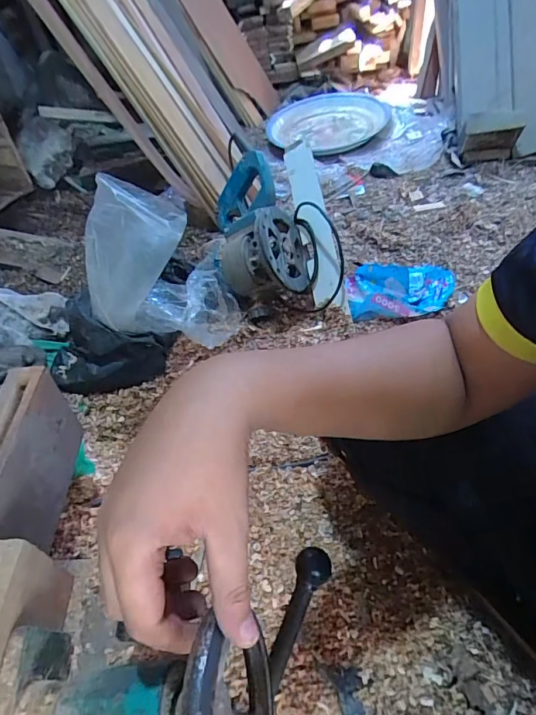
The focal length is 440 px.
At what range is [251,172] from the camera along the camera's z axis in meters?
0.825

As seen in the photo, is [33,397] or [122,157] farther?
[122,157]

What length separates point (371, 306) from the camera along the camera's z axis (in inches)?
31.77

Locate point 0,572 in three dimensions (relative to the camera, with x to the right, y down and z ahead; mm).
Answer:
(-175, 140, 287)

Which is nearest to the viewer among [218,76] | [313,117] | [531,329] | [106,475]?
[531,329]

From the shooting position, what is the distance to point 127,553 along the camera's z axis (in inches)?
8.60

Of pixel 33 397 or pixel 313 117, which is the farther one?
pixel 313 117

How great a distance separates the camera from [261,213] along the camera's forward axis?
764mm

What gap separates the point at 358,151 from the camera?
136.2cm

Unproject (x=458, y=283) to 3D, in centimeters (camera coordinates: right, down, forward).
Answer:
(38.4, -14.9, 88.4)

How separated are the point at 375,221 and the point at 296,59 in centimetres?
104.2

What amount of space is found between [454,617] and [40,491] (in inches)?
17.30

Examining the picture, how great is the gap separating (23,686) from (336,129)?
1.623 meters

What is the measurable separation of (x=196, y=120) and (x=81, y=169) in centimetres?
53.0

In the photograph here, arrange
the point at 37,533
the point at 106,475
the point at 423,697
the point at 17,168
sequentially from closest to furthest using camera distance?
1. the point at 37,533
2. the point at 423,697
3. the point at 106,475
4. the point at 17,168

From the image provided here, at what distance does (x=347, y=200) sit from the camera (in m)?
1.189

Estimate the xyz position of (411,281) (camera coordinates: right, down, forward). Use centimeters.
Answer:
(27.1, -14.4, 82.9)

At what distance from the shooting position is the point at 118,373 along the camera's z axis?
0.680 metres

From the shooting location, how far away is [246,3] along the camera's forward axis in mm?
1533

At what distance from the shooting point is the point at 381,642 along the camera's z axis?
0.461 metres

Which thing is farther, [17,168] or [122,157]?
[122,157]

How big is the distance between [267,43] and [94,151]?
852 mm

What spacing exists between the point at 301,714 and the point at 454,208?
1.047m
